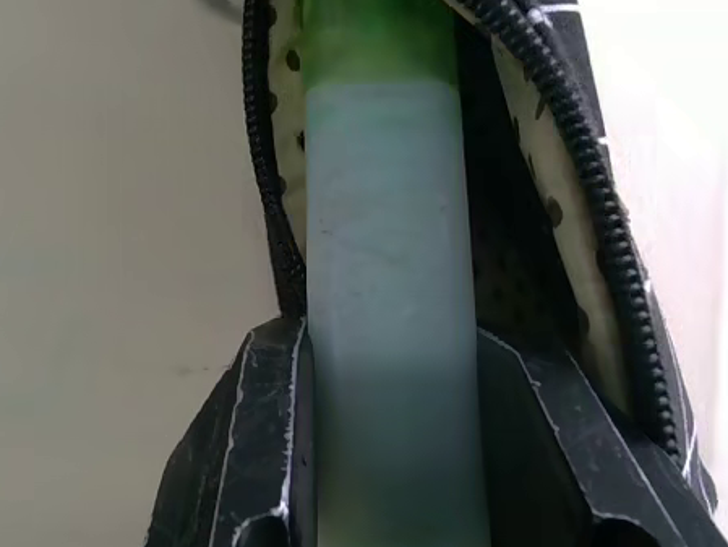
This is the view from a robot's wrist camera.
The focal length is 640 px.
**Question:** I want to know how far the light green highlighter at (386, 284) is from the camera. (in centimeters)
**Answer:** around 8.3cm

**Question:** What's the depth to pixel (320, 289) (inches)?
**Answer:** around 3.3in

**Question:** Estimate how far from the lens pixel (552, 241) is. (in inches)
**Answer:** around 3.3in

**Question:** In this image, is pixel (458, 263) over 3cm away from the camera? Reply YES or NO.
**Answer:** YES

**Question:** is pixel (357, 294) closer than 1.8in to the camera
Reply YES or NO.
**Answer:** NO

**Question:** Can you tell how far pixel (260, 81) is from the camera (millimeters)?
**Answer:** around 95mm

